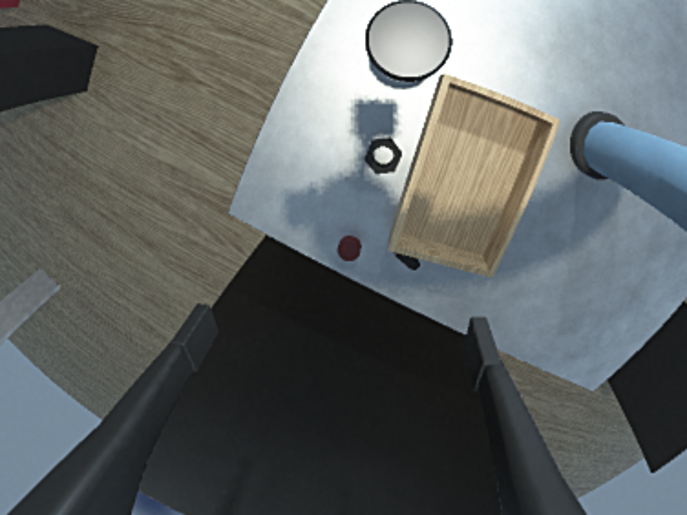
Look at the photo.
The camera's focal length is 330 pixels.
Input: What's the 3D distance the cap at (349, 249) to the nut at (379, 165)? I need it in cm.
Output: 11.8
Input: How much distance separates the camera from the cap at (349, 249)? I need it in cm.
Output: 43.6
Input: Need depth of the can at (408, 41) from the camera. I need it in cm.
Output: 22.5
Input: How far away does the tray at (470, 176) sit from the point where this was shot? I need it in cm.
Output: 37.5
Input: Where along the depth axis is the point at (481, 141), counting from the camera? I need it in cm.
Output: 35.2
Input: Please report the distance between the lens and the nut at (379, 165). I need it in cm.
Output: 37.7
